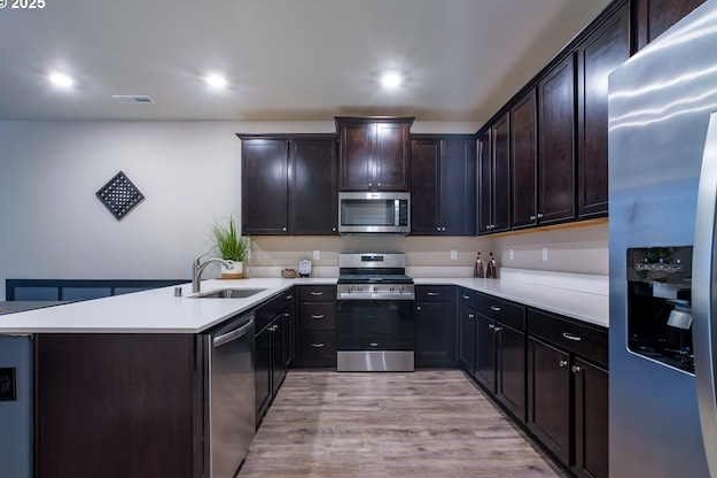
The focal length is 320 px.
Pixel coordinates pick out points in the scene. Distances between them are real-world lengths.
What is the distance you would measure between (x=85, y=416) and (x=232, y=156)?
3.13 m

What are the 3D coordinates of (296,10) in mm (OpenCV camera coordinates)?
(-395, -1453, 2070)

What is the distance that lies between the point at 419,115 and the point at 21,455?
3876 mm

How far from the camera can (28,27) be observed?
2233 millimetres

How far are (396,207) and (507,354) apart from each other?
1755 millimetres

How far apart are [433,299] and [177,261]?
2996mm

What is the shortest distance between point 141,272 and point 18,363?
2883 mm

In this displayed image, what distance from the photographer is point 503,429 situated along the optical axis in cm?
223

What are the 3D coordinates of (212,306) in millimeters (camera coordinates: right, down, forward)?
(-790, 364, 1765)

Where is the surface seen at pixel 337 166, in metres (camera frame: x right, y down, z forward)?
(-0.23, -0.80, 3.55)

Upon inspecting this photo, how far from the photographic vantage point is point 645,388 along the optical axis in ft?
3.06

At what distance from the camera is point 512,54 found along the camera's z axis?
2.57 m

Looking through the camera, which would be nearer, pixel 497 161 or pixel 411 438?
pixel 411 438

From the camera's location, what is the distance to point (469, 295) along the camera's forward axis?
9.89 ft

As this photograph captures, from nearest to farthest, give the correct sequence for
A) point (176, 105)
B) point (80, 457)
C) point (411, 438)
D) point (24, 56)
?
1. point (80, 457)
2. point (411, 438)
3. point (24, 56)
4. point (176, 105)

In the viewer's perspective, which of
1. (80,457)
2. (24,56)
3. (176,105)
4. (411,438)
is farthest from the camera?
(176,105)

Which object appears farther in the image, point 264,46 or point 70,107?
point 70,107

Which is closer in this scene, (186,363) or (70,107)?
(186,363)

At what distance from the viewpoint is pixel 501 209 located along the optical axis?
2.96m

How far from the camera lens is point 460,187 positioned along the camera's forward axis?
3590 millimetres

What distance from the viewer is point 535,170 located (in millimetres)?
2330

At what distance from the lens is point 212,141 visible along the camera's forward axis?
153 inches

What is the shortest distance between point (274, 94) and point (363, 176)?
1.19 metres
